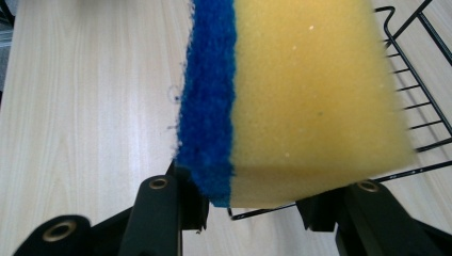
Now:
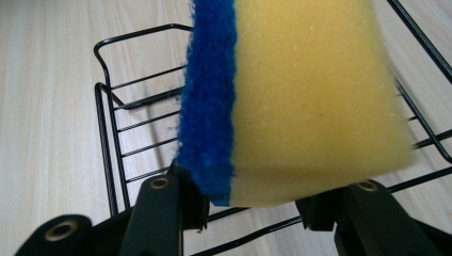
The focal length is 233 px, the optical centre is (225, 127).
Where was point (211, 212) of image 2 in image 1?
hidden
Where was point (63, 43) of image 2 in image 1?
[143, 41]
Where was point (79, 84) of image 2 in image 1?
[159, 76]
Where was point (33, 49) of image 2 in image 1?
[118, 44]
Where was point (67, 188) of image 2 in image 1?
[155, 158]
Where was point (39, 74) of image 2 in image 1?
[125, 65]
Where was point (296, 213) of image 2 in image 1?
hidden
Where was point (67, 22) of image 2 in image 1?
[145, 24]
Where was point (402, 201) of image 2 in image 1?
[424, 185]
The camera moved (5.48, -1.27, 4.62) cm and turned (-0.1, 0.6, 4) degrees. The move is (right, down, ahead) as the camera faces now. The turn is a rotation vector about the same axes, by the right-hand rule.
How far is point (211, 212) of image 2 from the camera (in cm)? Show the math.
Match in image 1: hidden, so can't triangulate
Estimated depth ≈ 16.7 cm
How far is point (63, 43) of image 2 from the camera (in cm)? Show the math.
Match in image 1: (143, 41)
Lens distortion: small
Corrected for the turn = (143, 41) rotated by (0.1, -0.6, -4) degrees = (134, 46)
Shift in x = 134 − 63 = 71 px
Pixels from centre = 134 − 225 = -91 px
Depth = (focal length × move right − pixels from centre × move ahead) ÷ shift = (233 × 5.48 − (-91) × 4.62) ÷ 71 = (1276.84 − (-420.42)) ÷ 71 = 1697.26 ÷ 71 = 23.9 cm
